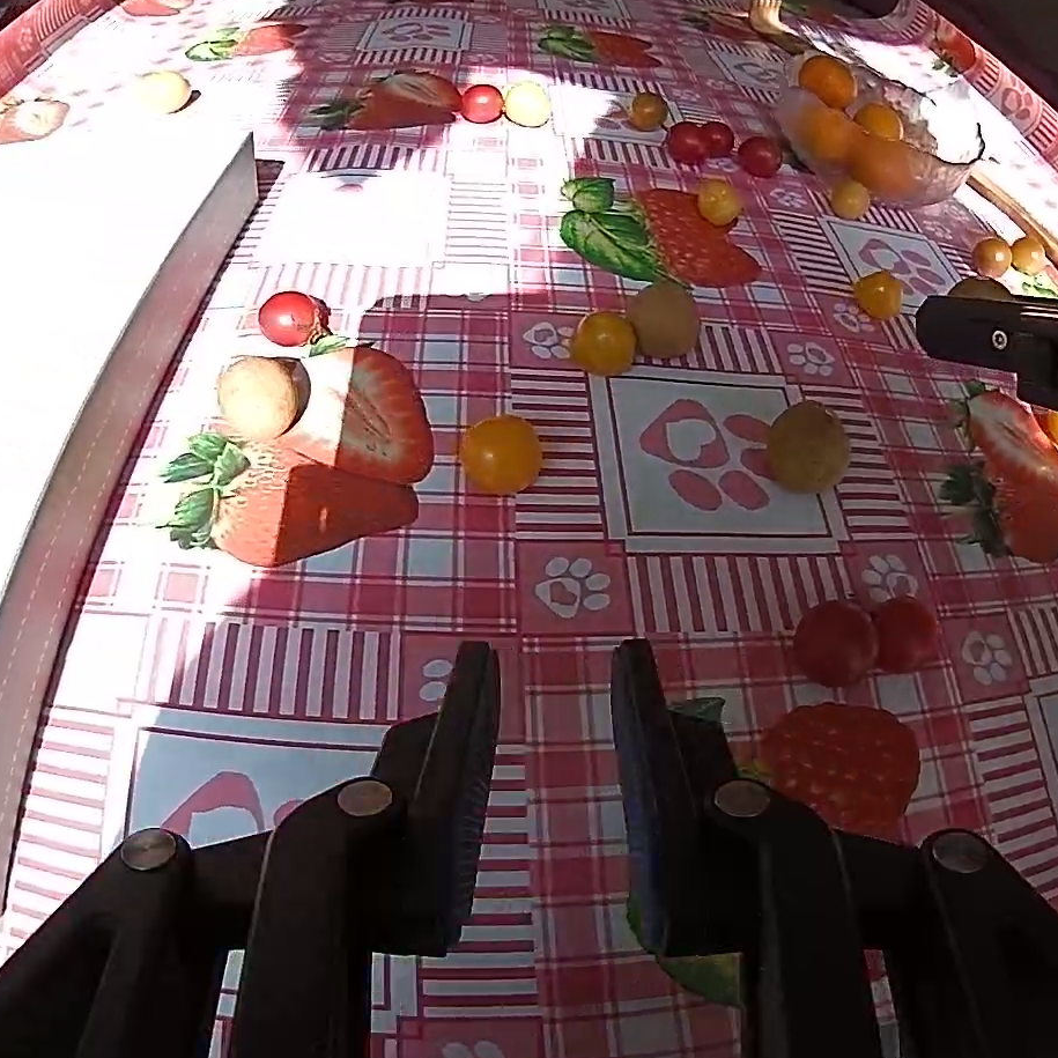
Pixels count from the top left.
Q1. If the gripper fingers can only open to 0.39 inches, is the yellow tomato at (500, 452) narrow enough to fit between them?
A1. No.

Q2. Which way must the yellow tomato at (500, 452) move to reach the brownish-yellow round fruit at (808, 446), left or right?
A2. Right.

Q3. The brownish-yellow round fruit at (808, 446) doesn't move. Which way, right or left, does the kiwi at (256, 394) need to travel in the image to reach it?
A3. Right.

